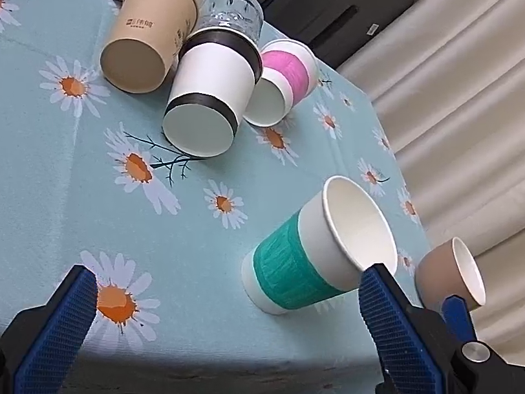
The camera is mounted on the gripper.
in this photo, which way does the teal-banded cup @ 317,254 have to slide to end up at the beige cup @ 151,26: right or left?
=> Left.
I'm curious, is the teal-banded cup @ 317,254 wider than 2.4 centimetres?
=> Yes.
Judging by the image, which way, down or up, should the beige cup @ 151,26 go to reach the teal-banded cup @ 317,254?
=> Down.
